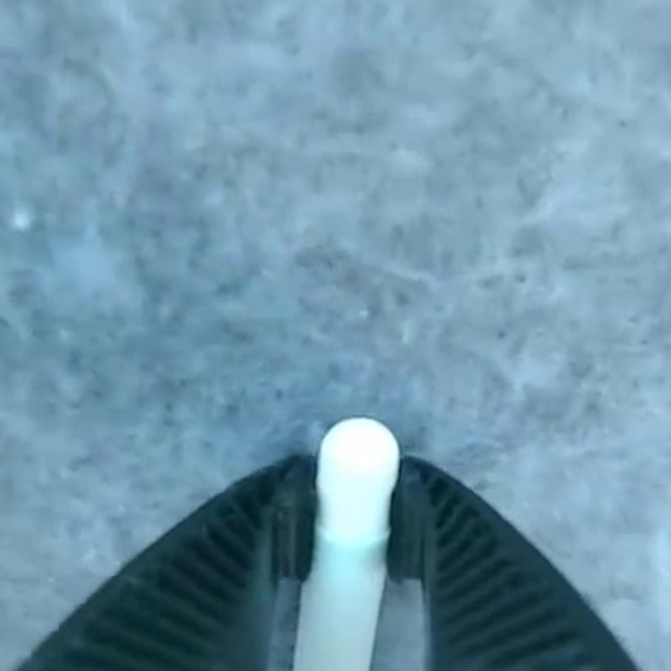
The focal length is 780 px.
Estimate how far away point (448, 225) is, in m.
0.10
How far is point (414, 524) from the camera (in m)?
0.11
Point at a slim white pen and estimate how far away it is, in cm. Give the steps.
Location: (358, 447)
Endpoints: (308, 577), (382, 587)
Span in pixels = √((382 - 308)² + (587 - 577)²) = 75 px
Physical span ≈ 1.1 cm
Depth = focal length · physical span / span in pixels = 780 · 1.1 / 75 = 11.4 cm
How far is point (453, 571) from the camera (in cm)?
9.6
